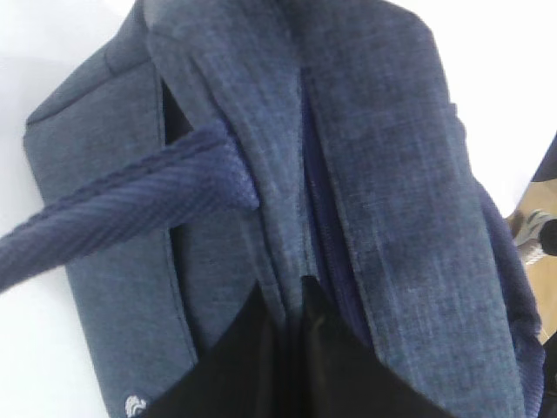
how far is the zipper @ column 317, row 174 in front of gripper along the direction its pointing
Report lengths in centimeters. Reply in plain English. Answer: Roughly 1.0 centimeters.
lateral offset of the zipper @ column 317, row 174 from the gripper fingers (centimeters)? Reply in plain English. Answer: Something like 0.8 centimeters to the right.
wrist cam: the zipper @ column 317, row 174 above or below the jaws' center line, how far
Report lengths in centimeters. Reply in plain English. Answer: 4.0 centimeters up.
